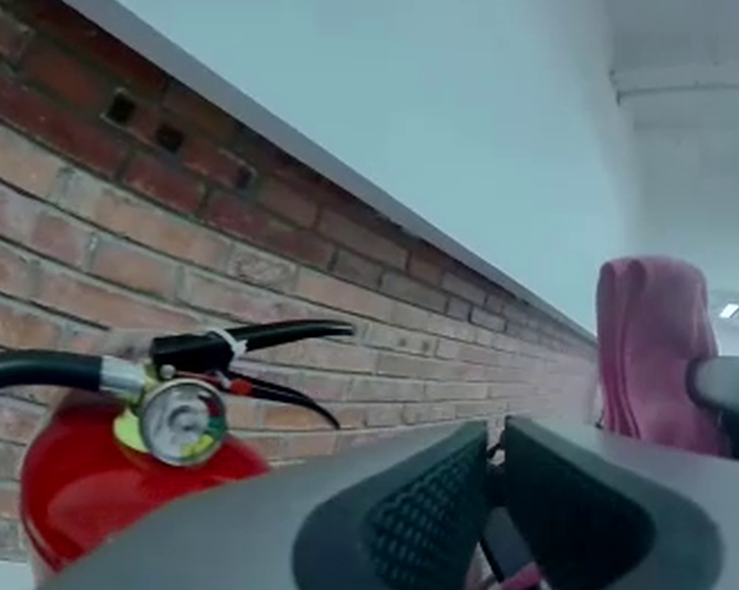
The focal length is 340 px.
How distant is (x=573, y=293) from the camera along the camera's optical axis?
117.9 centimetres

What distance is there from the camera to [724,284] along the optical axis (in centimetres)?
200.6

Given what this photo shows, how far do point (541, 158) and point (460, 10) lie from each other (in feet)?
1.603

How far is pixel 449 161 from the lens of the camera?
58.8 centimetres

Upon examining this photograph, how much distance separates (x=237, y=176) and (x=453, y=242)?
0.397m

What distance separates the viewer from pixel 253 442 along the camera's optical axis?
0.592 m

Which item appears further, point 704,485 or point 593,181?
point 593,181

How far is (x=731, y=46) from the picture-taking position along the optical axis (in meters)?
0.906

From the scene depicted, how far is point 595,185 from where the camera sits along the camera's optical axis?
1235 millimetres

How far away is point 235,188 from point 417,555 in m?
0.532

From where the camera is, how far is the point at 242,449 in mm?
188

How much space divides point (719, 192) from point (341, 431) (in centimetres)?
329.8

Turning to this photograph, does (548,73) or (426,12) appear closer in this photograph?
(426,12)

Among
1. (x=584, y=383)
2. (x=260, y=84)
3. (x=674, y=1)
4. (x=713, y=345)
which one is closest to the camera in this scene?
(x=713, y=345)

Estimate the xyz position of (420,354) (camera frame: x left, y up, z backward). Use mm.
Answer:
(-120, -148, -843)

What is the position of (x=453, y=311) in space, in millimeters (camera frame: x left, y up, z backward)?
(-222, -48, -903)

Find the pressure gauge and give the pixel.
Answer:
(183, 422)

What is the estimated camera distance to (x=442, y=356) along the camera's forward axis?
0.902 meters
